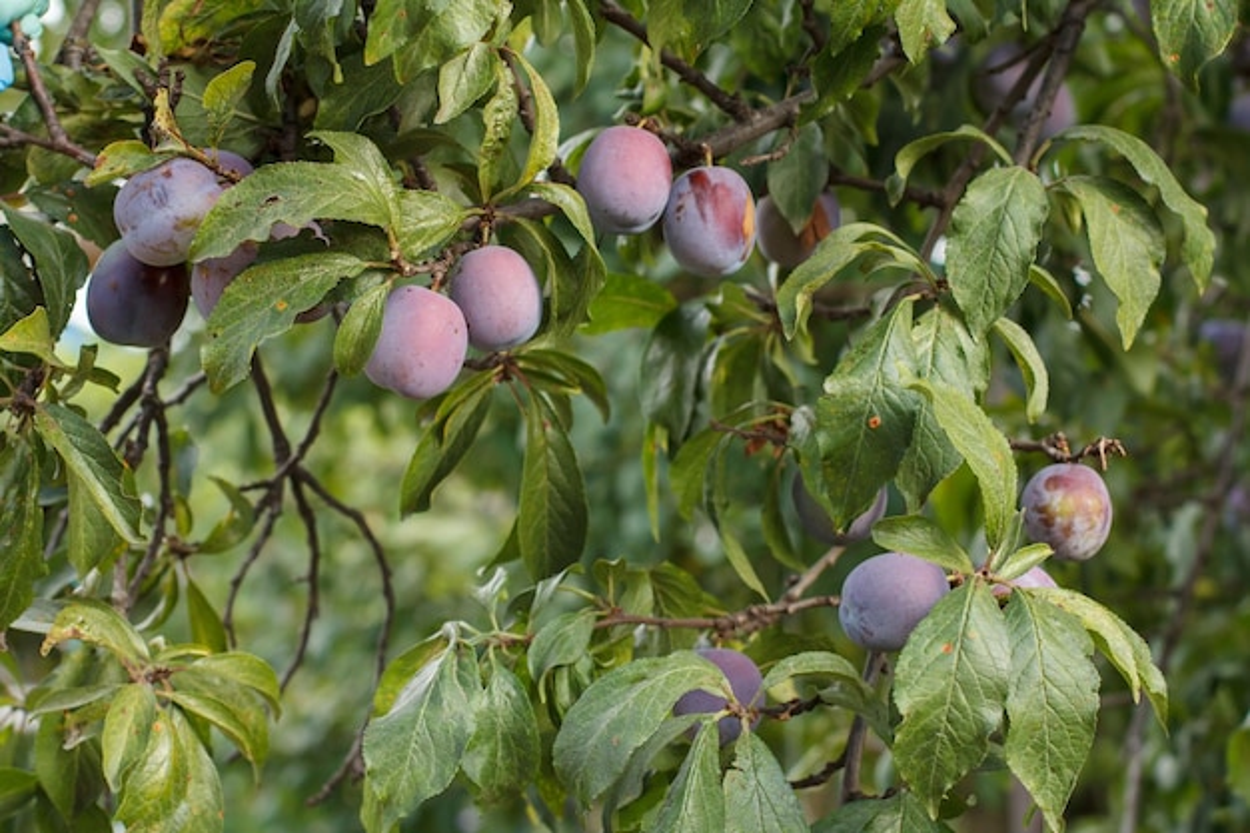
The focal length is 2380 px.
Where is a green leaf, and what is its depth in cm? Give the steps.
Position in the image: (951, 692)
Edges: (929, 814), (977, 582)
Size in pixels = sqrt((977 - 929)^2 + (814 - 582)^2) = 237 px
Real size ≈ 8.2 cm
Depth = focal length * real size / size in pixels = 2380 * 8.2 / 237 = 82.3 cm
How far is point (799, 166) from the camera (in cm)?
108.1
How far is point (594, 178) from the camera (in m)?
0.94
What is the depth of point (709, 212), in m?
0.97
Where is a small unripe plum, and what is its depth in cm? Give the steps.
Position in the image: (418, 344)
Edges: (404, 394), (432, 290)
Size in pixels = sqrt((432 - 404)^2 + (394 - 290)^2) = 108 px
Real size ≈ 3.9 cm
Depth = focal length * real size / size in pixels = 2380 * 3.9 / 108 = 85.9 cm
